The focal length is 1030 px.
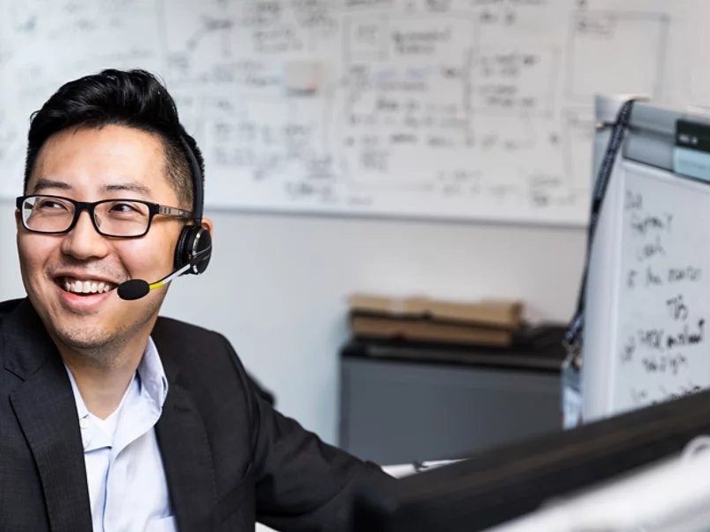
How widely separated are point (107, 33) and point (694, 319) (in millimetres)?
2670

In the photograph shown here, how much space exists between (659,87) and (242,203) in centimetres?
144

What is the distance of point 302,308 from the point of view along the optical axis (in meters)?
3.65

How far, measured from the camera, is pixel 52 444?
3.79 ft

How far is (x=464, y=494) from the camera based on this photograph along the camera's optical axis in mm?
433

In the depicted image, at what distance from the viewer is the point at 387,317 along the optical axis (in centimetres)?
342

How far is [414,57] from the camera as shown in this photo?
3.44 metres

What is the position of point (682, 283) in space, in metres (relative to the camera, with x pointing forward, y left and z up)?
(1.53, -0.48, -0.03)

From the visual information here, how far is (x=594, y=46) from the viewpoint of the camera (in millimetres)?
3339

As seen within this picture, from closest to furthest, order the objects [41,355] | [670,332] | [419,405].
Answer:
1. [41,355]
2. [670,332]
3. [419,405]

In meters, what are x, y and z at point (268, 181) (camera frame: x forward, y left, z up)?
(3.58, 0.30, 0.30)

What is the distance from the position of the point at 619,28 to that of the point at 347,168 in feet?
3.26

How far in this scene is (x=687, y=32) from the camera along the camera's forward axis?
3.28m

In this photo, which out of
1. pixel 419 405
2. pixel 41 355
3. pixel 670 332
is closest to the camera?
pixel 41 355

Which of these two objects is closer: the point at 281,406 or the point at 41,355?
the point at 41,355

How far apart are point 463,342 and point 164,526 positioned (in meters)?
2.16

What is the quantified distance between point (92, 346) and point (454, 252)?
2.41 meters

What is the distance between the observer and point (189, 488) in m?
1.28

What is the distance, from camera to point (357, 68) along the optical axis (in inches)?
137

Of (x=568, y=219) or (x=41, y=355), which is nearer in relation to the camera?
(x=41, y=355)

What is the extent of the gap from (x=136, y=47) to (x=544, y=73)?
4.65 ft

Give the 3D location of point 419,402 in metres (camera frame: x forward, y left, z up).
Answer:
(3.33, -0.21, -0.44)

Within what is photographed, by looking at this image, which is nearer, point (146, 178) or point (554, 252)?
point (146, 178)
